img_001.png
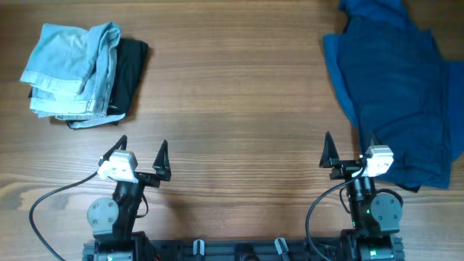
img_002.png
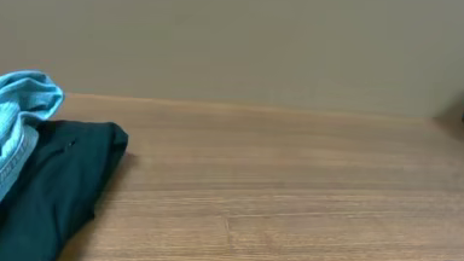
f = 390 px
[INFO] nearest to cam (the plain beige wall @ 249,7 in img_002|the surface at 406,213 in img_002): the surface at 406,213 in img_002
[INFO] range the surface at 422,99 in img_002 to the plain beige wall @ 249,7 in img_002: 36.1cm
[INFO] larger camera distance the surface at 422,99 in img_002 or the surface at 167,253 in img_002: the surface at 422,99 in img_002
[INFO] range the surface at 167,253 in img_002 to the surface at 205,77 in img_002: 33.5cm
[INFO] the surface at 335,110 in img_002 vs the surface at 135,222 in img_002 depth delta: 31.2cm
